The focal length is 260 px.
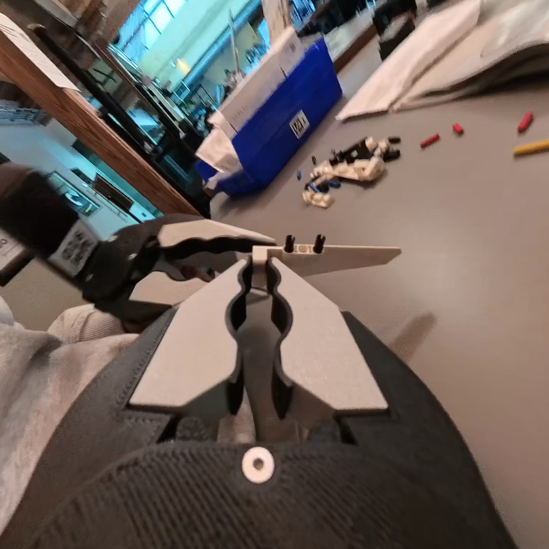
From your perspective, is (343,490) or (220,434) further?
(220,434)

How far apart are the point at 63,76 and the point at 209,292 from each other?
225.5 centimetres

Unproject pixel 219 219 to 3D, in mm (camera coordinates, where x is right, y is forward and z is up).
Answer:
(-124, 579, 119)

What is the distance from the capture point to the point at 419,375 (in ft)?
0.454

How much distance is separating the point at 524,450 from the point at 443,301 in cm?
7.4

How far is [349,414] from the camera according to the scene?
0.063 metres

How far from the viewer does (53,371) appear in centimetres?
17.9

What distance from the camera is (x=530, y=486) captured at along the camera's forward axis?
9.5 centimetres

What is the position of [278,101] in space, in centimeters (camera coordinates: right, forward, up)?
(0.4, 47.2, 29.9)

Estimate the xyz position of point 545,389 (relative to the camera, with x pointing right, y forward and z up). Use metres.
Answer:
(0.105, 0.108, -0.045)

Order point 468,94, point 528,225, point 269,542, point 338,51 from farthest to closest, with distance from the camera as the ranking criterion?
point 338,51
point 468,94
point 528,225
point 269,542

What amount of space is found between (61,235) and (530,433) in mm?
280

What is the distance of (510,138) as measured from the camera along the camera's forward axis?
0.203 meters

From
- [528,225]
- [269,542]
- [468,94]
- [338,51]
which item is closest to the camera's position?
[269,542]

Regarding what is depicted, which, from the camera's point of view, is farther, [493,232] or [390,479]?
[493,232]

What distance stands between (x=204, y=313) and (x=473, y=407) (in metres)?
0.121

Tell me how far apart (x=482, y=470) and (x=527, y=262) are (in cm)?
10.2

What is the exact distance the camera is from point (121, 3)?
459.7cm

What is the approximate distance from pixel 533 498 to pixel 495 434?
20 millimetres

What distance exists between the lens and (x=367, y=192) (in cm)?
27.7

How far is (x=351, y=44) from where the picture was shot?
2.316ft

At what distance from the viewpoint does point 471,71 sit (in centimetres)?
25.7
